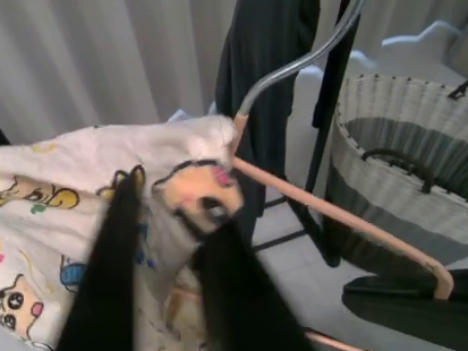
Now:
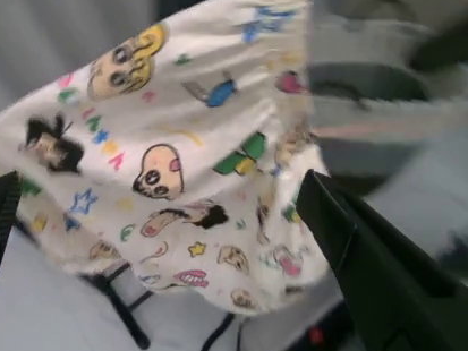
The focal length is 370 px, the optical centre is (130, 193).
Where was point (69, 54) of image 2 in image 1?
[143, 26]
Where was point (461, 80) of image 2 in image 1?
out of view
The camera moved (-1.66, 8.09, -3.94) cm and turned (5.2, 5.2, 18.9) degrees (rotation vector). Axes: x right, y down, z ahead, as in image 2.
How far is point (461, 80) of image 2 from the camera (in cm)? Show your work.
Same point in image 1: out of view, so can't triangulate
Depth by eye ≈ 83.7 cm
